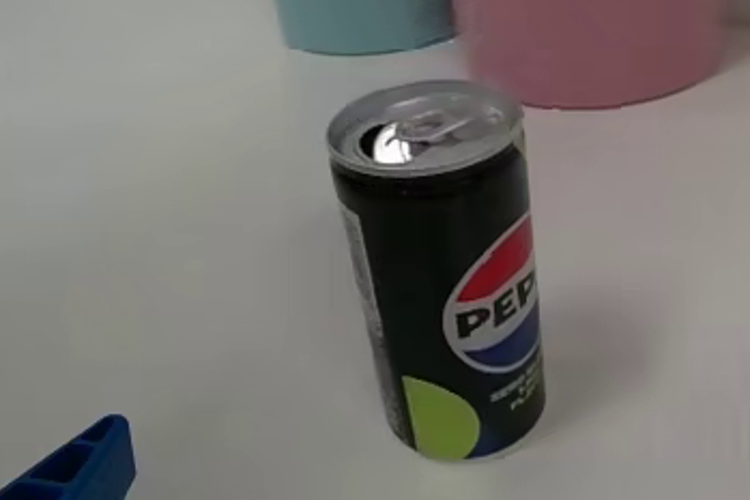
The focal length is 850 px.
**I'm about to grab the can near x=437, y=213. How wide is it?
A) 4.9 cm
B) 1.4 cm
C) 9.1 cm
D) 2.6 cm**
A)

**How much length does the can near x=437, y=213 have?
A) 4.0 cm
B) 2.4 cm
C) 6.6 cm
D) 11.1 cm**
D)

